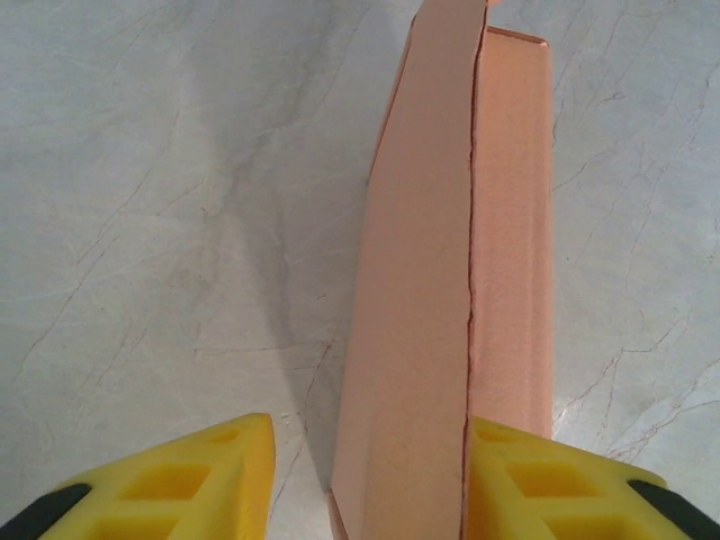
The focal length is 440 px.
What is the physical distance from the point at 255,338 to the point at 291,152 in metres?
0.095

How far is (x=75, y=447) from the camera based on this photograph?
0.176 metres

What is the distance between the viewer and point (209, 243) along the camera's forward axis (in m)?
0.206

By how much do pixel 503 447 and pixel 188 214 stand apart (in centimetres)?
17.9

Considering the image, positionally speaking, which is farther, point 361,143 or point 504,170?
point 361,143

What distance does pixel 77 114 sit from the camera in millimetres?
218

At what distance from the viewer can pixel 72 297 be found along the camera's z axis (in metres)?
0.193

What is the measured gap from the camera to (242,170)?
0.717 feet

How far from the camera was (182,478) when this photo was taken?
0.234 ft

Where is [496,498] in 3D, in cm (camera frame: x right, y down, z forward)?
(2.0, 3.2, 6.1)

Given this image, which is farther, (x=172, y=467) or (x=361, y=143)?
(x=361, y=143)

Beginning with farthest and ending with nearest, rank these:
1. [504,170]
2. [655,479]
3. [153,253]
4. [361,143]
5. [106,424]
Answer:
[361,143]
[153,253]
[106,424]
[504,170]
[655,479]

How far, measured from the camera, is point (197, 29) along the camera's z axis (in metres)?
0.240

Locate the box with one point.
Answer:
(439,259)

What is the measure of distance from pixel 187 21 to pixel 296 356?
19.2 cm

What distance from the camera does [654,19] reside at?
281mm

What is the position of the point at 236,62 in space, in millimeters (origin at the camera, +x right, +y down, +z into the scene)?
(-63, -113, 237)

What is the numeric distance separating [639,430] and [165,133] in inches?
10.59
